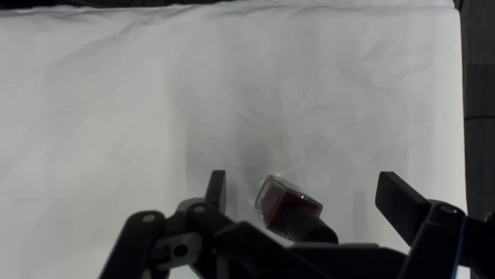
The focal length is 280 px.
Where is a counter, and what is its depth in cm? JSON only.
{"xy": [115, 96], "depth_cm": 18.6}
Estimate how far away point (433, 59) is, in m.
0.21
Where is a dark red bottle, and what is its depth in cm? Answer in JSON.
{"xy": [292, 209], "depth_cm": 16.5}
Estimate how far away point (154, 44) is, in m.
0.19
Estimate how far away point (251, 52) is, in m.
0.20
